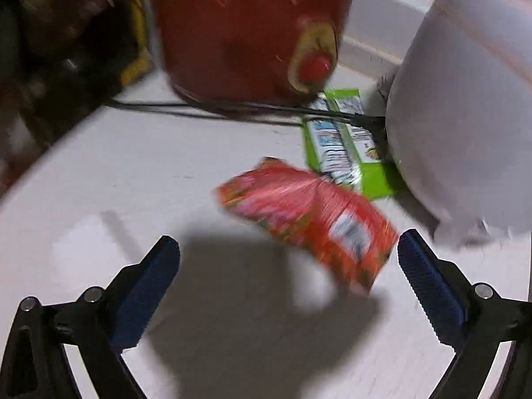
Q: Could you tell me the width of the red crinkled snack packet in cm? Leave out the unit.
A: 5.3
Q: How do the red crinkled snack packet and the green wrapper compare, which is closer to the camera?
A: red crinkled snack packet
